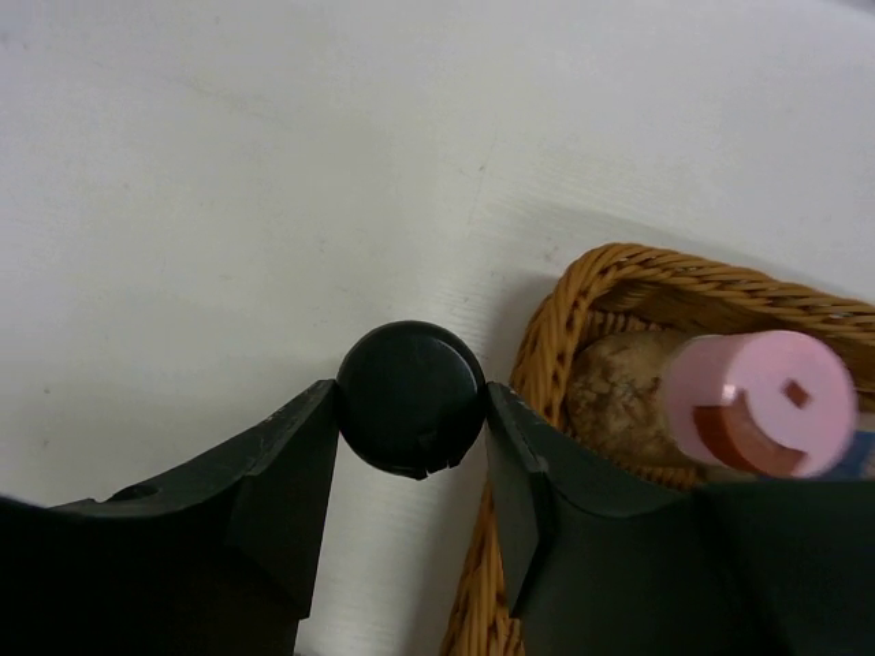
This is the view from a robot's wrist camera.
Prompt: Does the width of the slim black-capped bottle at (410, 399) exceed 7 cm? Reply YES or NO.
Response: NO

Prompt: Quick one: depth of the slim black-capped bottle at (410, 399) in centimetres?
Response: In camera coordinates, the slim black-capped bottle at (410, 399) has a depth of 13.9 cm.

